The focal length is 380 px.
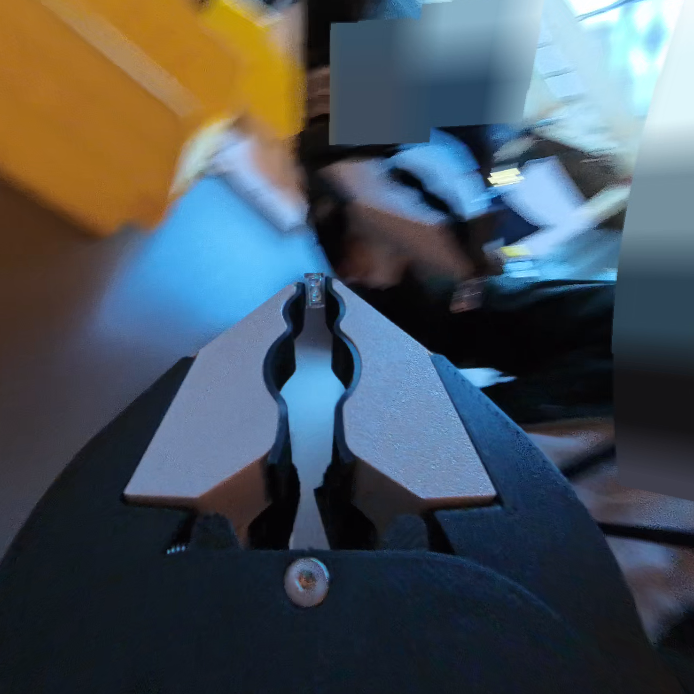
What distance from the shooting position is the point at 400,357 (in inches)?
3.81

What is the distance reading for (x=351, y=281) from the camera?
236 millimetres

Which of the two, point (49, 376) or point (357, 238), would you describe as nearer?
point (49, 376)

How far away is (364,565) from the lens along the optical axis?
55 millimetres

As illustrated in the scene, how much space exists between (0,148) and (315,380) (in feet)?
0.760

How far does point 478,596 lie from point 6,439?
16.0 cm

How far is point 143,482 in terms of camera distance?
6.6 cm

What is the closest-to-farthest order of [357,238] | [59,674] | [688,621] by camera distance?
1. [59,674]
2. [357,238]
3. [688,621]

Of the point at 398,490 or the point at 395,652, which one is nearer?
the point at 395,652

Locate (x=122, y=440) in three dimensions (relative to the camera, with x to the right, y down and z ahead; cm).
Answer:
(-4.4, 1.8, 7.3)

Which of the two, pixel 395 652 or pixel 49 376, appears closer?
pixel 395 652

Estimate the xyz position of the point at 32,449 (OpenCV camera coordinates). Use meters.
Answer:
(-0.118, 0.037, 0.135)

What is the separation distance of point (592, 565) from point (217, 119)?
14.66 inches

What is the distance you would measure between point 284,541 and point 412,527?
6.10 inches

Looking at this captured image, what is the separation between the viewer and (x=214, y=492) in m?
0.066

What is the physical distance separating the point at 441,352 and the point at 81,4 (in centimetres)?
48.8

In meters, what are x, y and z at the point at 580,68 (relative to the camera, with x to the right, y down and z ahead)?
(3.046, -3.693, 4.953)

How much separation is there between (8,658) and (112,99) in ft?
0.637

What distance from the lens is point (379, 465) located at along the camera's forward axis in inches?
2.81

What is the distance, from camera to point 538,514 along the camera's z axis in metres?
0.067

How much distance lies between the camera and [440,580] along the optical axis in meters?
0.054

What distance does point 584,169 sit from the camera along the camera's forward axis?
4808 millimetres

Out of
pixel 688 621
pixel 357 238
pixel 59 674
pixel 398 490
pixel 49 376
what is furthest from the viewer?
pixel 688 621
